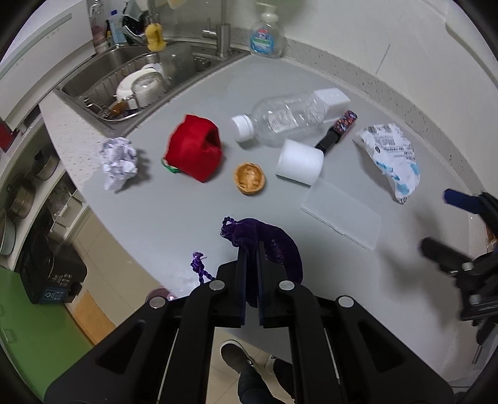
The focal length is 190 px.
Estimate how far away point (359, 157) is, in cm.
25.8
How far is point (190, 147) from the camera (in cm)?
18.0
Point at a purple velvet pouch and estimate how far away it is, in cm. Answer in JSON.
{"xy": [244, 233], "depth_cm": 12.8}
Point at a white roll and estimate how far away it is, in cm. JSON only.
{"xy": [299, 162], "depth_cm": 19.8}
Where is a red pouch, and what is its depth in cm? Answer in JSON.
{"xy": [194, 148], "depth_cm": 18.0}
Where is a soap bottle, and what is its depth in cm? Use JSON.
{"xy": [267, 41], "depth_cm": 34.0}
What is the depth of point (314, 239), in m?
0.199
